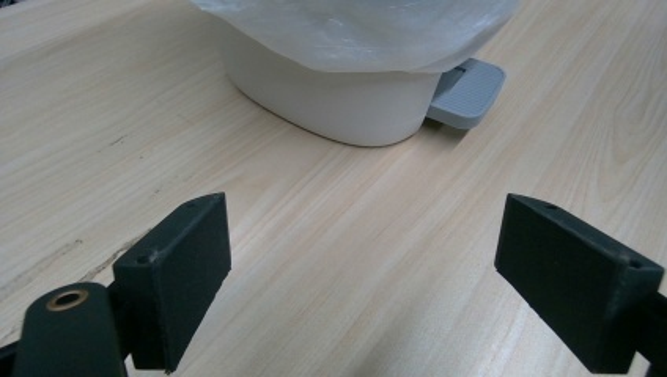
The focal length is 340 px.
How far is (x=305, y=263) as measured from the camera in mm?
182

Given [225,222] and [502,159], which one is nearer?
[225,222]

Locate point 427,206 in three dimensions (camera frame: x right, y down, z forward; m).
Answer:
(0.058, 0.011, 0.206)

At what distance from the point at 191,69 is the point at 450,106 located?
20.9cm

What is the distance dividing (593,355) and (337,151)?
0.587 ft

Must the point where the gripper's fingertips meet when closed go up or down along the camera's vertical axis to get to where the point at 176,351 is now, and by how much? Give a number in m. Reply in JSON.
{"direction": "down", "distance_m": 0.027}

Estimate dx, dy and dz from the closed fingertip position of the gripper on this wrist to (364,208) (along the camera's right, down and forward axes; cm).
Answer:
(0.9, 0.6, 9.2)

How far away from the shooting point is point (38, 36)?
1.007 feet

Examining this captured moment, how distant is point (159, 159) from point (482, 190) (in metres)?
0.209

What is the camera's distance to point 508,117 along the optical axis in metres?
0.258

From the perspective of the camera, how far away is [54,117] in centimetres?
24.4

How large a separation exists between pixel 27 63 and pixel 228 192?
0.757ft

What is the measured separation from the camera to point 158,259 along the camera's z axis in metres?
0.065

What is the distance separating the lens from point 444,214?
20.3 centimetres

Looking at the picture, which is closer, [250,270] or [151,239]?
[151,239]

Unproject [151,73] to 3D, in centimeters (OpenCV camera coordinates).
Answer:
(-14.8, -9.5, 27.9)

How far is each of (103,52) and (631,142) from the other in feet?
1.405

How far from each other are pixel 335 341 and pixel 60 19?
1.285ft

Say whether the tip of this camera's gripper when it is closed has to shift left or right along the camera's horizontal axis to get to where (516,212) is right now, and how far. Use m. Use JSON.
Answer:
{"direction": "right", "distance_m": 0.039}

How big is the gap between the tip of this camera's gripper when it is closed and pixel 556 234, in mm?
54

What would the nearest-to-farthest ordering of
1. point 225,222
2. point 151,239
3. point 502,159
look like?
point 151,239 → point 225,222 → point 502,159

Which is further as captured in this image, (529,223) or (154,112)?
(154,112)

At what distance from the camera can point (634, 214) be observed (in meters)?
0.206

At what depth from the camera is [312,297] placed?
0.171 m

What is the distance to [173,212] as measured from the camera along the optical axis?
3.32 inches

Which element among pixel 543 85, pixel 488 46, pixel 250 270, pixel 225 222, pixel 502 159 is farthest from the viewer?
pixel 488 46

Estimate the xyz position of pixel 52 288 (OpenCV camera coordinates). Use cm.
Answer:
(-14.0, 5.0, 16.9)
